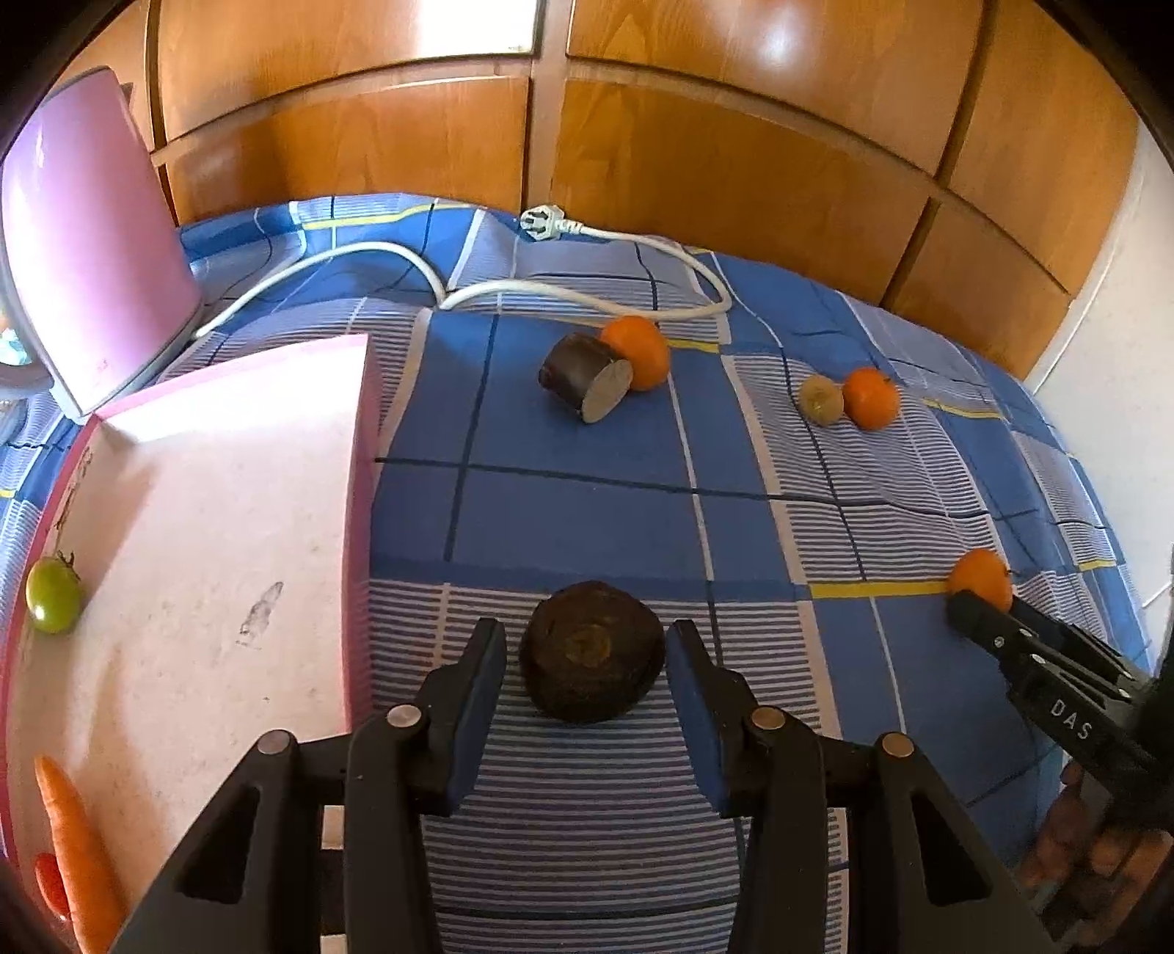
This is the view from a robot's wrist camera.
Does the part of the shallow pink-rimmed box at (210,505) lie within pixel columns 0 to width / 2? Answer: yes
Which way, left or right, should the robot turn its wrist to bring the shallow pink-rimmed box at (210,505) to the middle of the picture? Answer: left
